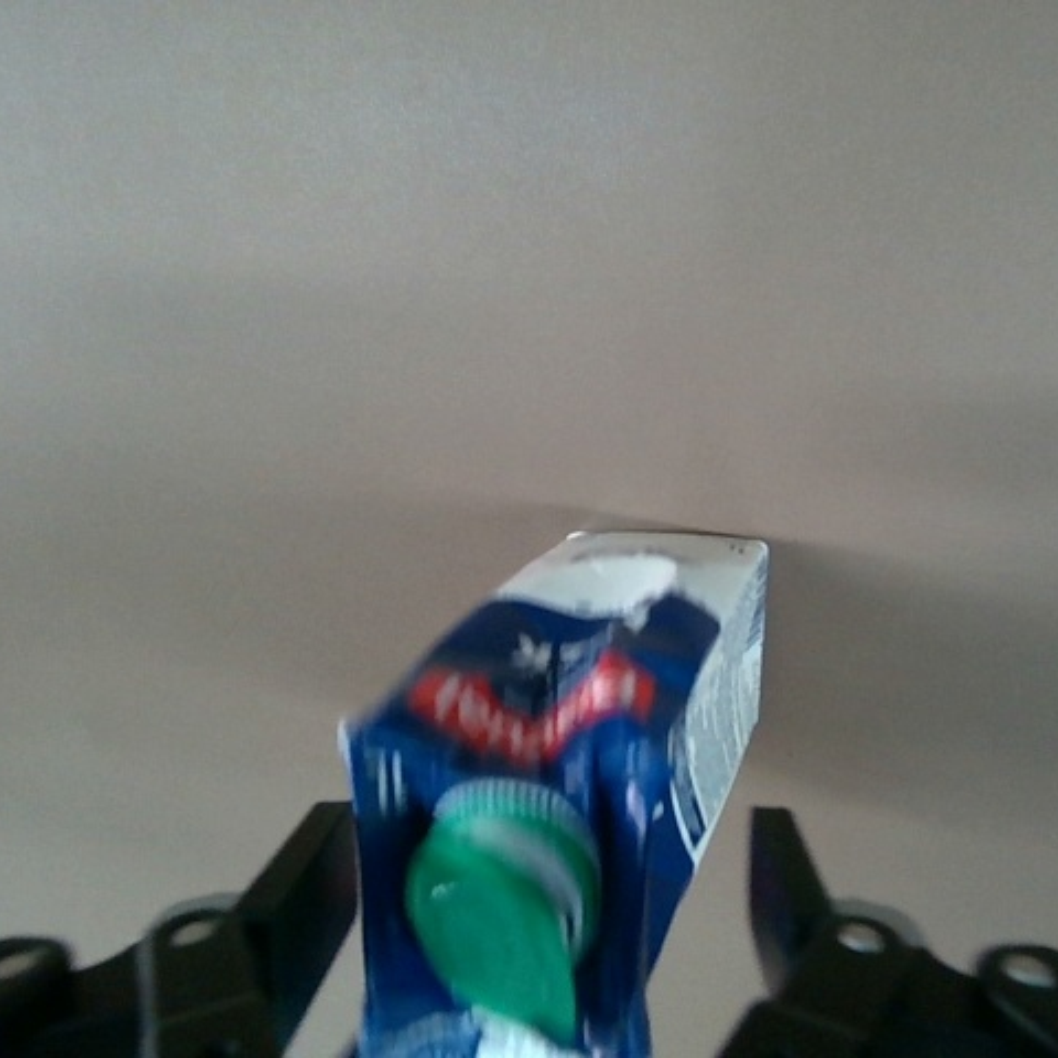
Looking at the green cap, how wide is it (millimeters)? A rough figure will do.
30

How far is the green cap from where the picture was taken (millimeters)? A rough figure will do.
128

